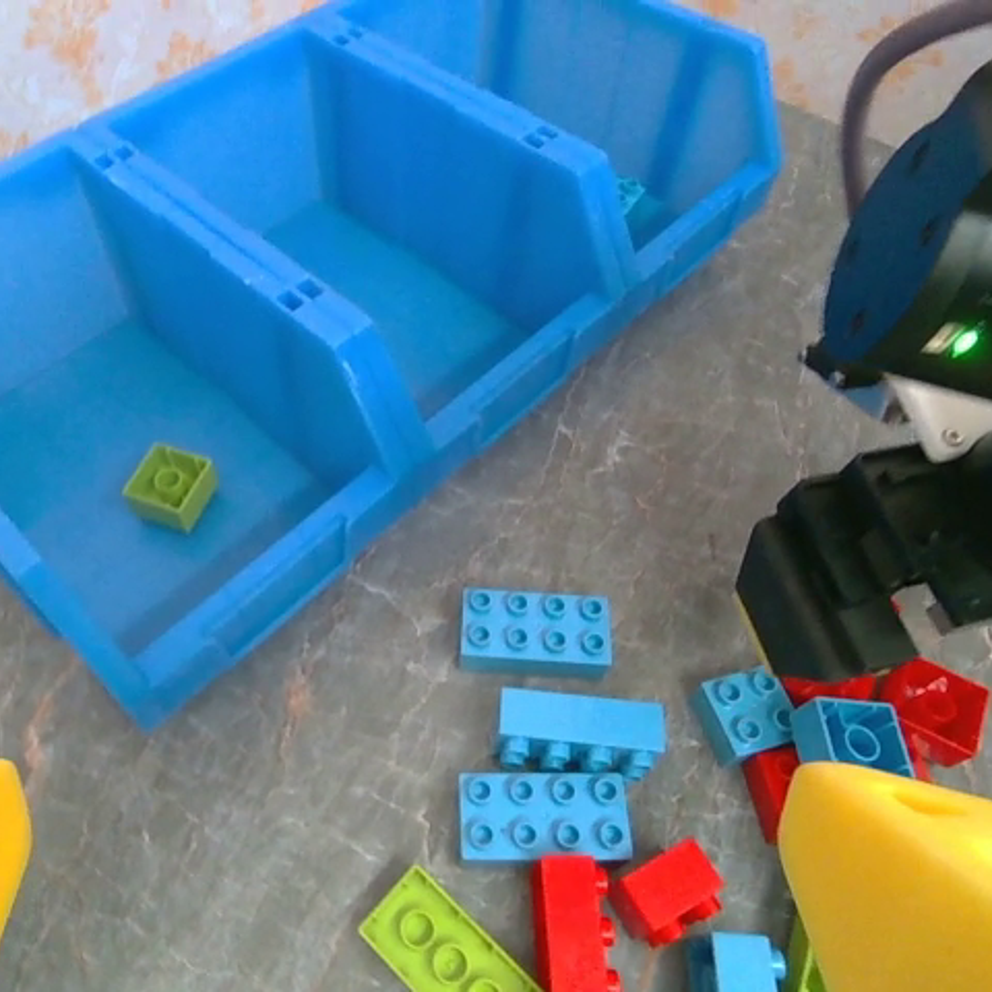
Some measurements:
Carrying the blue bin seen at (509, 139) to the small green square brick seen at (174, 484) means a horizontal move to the left in the frame.
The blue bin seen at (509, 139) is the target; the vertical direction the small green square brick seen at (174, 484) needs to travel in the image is up.
